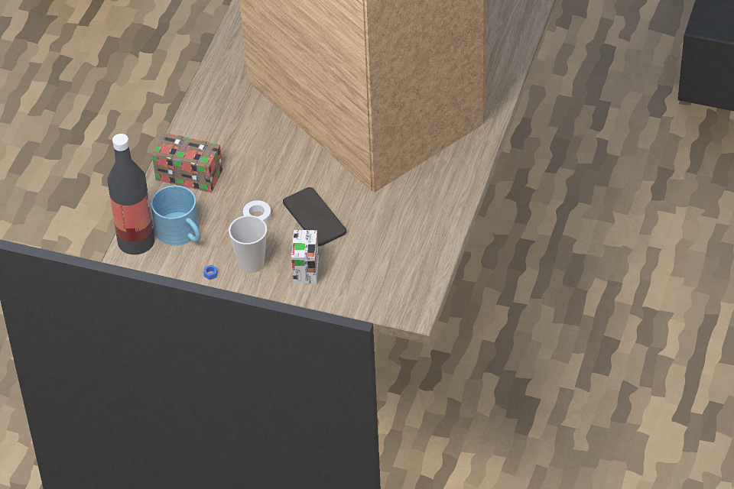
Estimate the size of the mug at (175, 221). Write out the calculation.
Actual span ≈ 12.2 cm
Edge pixels: (170, 185), (179, 244)
Apparent span = √((179 - 170)² + (244 - 185)²) = 60 px
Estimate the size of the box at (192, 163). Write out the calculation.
Actual span ≈ 15.0 cm
Edge pixels: (152, 154), (222, 170)
Apparent span = √((222 - 152)² + (170 - 154)²) = 72 px
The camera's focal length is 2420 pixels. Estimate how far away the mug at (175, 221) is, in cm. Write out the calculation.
Depth = focal length × actual span / apparent span = 2420 × 12.2 / 60 = 492.1 cm
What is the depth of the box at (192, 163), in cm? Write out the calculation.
Depth = focal length × actual span / apparent span = 2420 × 15.0 / 72 = 504.2 cm
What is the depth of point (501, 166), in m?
5.926
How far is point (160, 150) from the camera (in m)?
4.987
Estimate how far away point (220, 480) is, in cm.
465.7
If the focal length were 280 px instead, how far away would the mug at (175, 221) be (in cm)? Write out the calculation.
Depth = focal length × actual span / apparent span = 280 × 12.2 / 60 = 56.9 cm
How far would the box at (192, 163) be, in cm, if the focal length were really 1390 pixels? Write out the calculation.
Depth = focal length × actual span / apparent span = 1390 × 15.0 / 72 = 289.6 cm
